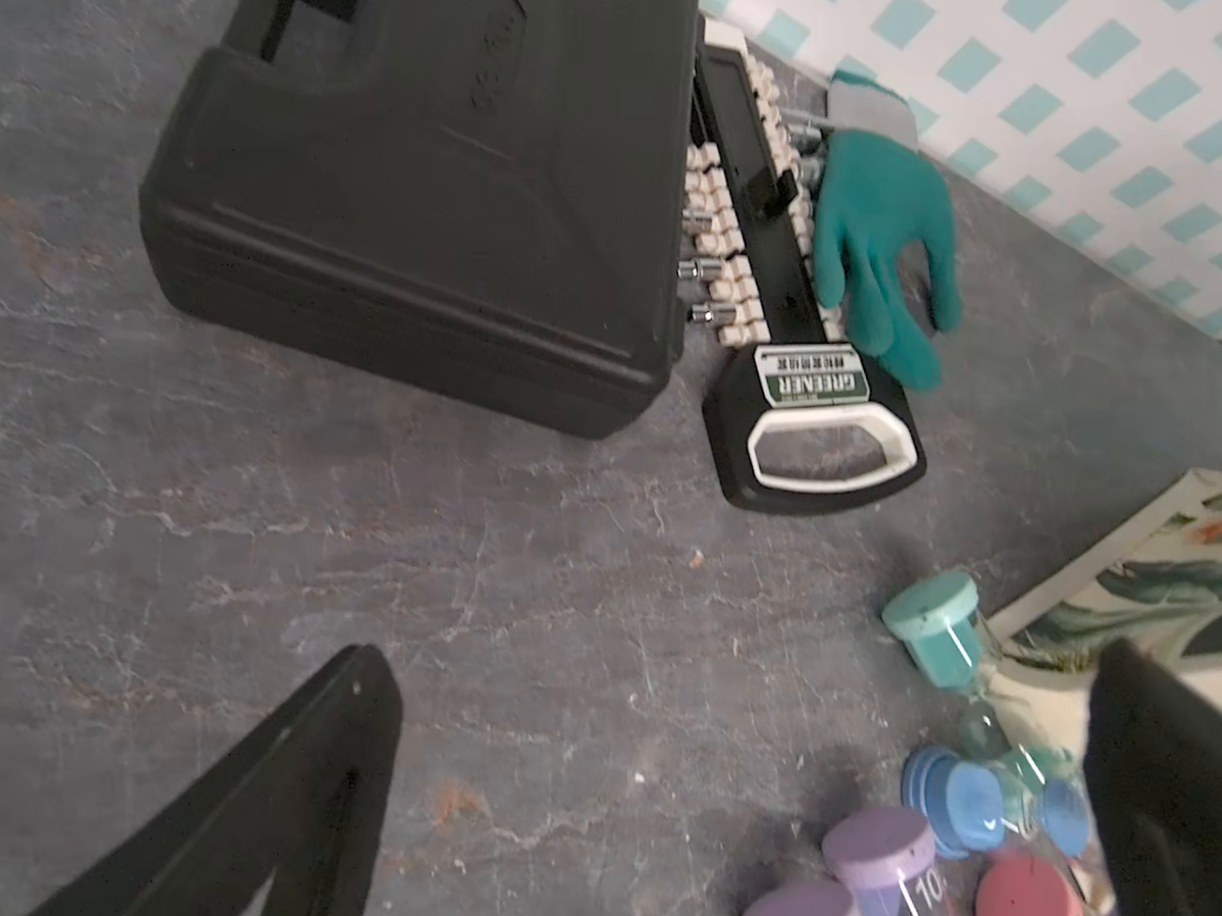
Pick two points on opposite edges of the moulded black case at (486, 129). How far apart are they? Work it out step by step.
Physical size ≈ 18.7 cm
Edge pixels: (218, 45), (681, 191)
Size in pixels = √((681 − 218)² + (191 − 45)²) = 485 px
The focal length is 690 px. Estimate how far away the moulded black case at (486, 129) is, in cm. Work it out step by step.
Depth = focal length × physical size ÷ size in pixels = 690 × 18.7 ÷ 485 = 26.6 cm
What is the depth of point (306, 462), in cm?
27.5
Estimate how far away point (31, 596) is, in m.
0.216
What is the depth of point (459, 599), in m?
0.288
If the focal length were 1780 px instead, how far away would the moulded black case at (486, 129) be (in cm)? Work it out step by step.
Depth = focal length × physical size ÷ size in pixels = 1780 × 18.7 ÷ 485 = 68.6 cm
